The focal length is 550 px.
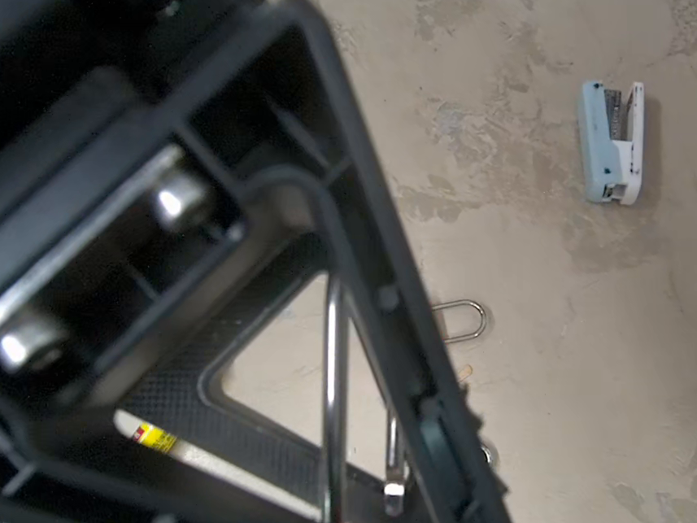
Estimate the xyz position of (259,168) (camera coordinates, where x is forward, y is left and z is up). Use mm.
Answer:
(64, 9, 10)

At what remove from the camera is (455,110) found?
1.629 ft

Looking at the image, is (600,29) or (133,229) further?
(600,29)

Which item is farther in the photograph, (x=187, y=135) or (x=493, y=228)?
(x=493, y=228)

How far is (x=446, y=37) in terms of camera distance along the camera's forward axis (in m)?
0.536

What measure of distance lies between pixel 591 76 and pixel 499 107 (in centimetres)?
9.0

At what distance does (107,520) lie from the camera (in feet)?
0.209

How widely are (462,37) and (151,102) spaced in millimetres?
523

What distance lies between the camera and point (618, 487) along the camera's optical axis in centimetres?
33.9

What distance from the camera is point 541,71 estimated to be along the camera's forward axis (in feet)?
1.640

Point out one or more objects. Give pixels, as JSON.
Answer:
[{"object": "shackle", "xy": [331, 373]}]

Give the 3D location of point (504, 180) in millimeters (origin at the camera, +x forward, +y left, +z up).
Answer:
(456, -134, 63)

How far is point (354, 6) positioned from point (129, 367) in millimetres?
565

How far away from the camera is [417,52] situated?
21.00 inches

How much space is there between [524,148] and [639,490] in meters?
0.270

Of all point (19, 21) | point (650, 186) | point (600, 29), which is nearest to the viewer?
point (19, 21)

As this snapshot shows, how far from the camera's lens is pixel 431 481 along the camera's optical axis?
0.072 meters

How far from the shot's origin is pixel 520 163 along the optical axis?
0.460 m
